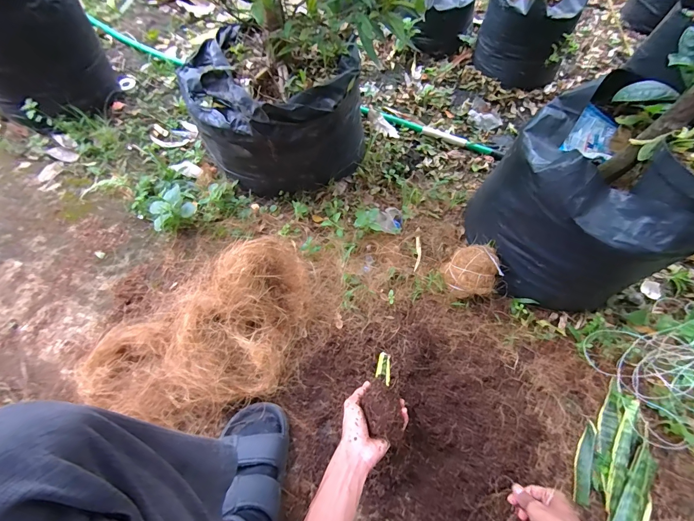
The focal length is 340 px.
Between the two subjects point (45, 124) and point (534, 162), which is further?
point (45, 124)

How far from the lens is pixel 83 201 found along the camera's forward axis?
0.811m

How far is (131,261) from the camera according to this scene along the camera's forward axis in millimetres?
734

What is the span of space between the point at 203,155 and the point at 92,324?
0.473m

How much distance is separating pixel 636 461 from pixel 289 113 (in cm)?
83.1

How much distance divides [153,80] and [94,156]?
1.245 feet

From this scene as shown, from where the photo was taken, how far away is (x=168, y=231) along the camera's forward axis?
0.762 meters

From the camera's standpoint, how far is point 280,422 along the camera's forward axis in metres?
0.570

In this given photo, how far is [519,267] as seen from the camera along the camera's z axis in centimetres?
65.9

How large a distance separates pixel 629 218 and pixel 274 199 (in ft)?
2.269

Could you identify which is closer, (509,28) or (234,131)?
(234,131)

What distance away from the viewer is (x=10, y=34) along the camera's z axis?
761mm

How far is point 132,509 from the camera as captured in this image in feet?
0.718

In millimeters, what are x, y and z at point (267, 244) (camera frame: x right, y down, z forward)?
(-144, -29, 624)

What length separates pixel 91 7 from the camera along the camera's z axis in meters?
1.249

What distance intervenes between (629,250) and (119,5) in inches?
73.11

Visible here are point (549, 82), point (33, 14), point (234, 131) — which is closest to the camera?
point (234, 131)

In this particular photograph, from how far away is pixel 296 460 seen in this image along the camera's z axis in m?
0.563

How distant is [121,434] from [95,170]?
0.874 meters

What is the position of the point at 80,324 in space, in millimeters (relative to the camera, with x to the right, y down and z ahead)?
(-518, 124, 668)

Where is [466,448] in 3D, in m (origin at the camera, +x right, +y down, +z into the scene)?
(0.189, 0.297, 0.542)

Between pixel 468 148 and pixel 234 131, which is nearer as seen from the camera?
pixel 234 131

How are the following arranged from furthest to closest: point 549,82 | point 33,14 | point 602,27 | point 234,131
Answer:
1. point 602,27
2. point 549,82
3. point 33,14
4. point 234,131
